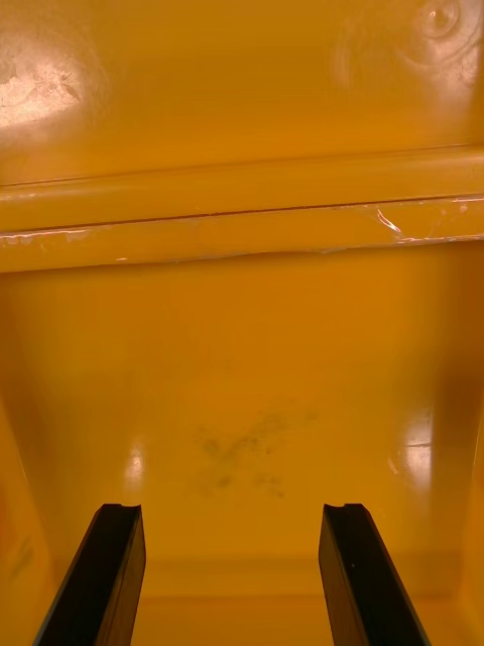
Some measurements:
### Depth estimate for the spot at 196,129, please. I need it in millimeters. Just the number.
195

### Please determine how far apart the spot at 36,245 and the spot at 380,99 are. I need it in millimeters. Just the number.
169

### Which is at less depth: the spot at 43,554 or the spot at 380,99?
spot at 380,99

### Which would the camera see as farther away: the spot at 415,601 or the spot at 265,294?
spot at 415,601

### how far the spot at 196,129 from the spot at 63,127
I need it in millimeters. Just the number.
67

### Tell me how far into the scene the spot at 63,127 sits, measured from the camera. I need it in millimeters. Just the number.
197

### Find the distance between the spot at 36,245 and the camera. I need it in millimeters. Just the number.
153

